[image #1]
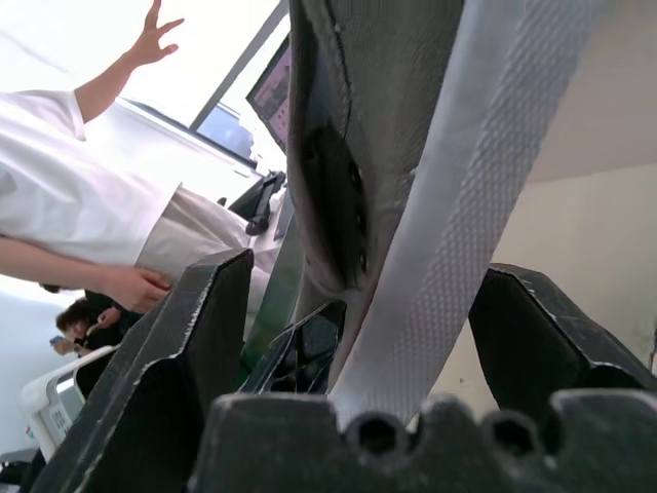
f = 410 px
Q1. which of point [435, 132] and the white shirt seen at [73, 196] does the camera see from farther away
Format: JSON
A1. {"result": "white shirt seen at [73, 196]"}

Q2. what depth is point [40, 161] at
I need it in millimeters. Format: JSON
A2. {"result_mm": 782}

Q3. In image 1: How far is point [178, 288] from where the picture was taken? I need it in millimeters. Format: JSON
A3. {"result_mm": 73}

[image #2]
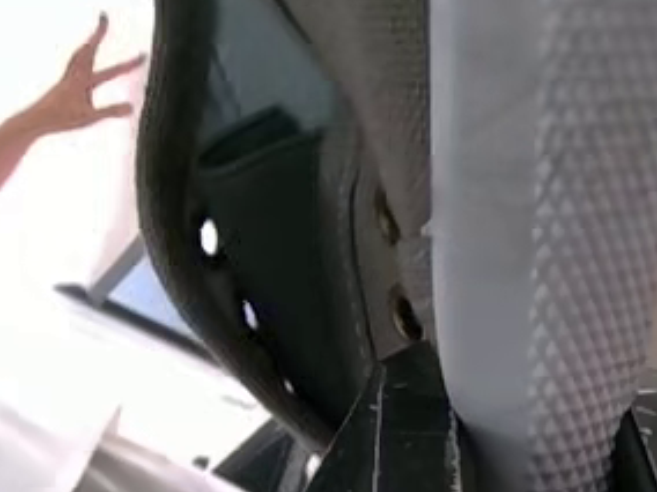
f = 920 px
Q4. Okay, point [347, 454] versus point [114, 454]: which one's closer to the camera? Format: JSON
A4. {"result": "point [347, 454]"}

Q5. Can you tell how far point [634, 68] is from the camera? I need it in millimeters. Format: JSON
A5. {"result_mm": 66}

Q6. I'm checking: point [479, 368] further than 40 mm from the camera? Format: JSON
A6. {"result": true}

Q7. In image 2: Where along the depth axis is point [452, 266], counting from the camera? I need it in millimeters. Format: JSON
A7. {"result_mm": 67}

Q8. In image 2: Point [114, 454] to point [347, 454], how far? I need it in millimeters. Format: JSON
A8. {"result_mm": 939}

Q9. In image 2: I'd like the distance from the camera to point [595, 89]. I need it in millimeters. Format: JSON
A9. {"result_mm": 65}

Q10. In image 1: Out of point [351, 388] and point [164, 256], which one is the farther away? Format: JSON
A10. {"result": "point [164, 256]"}

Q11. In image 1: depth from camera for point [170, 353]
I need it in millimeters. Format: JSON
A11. {"result_mm": 60}

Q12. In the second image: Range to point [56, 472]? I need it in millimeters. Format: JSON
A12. {"result_mm": 900}

